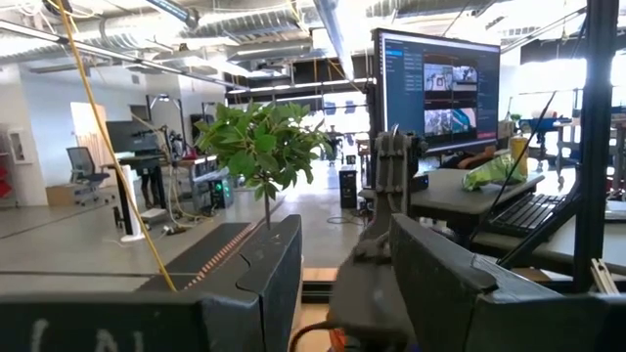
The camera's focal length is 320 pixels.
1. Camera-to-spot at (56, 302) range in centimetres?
approx. 3.5 cm
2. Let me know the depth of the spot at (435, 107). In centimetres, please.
approx. 115.5 cm
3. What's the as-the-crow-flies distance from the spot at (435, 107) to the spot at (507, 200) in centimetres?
approx. 40.4 cm
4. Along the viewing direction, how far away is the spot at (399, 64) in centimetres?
approx. 103.7 cm
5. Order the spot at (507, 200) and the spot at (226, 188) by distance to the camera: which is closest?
the spot at (507, 200)
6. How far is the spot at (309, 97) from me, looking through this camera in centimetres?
approx. 548.9 cm
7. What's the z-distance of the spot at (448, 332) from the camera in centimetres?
approx. 6.9 cm
